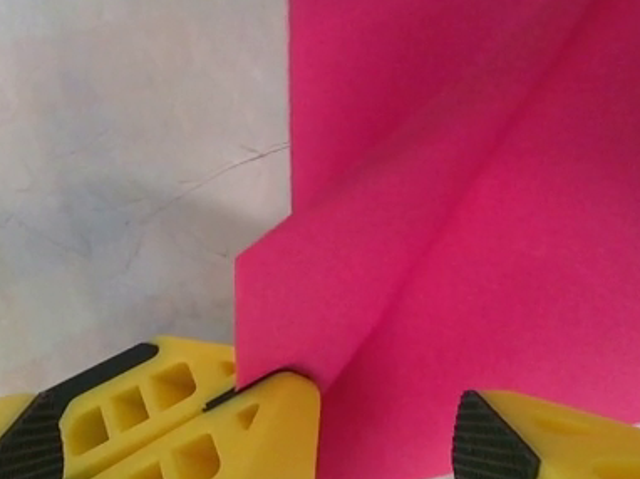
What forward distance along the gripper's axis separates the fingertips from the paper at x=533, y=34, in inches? 2.1 in
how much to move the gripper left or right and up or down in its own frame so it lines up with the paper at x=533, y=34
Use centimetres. 5.2 cm right / 4.3 cm up
